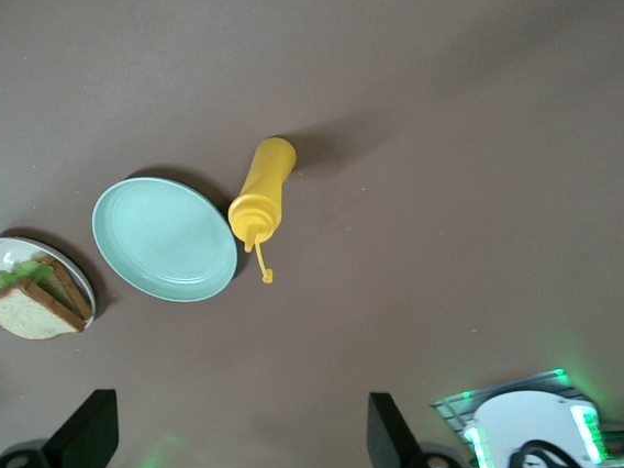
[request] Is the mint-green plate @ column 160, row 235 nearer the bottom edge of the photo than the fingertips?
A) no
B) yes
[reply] A)
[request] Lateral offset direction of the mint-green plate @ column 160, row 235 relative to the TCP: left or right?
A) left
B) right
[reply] A)
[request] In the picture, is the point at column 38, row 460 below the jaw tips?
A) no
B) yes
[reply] B)
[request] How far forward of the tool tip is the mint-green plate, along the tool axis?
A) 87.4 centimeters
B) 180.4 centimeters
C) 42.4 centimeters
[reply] C)
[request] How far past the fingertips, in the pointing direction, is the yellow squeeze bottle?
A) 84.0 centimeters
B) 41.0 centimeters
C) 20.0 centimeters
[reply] C)
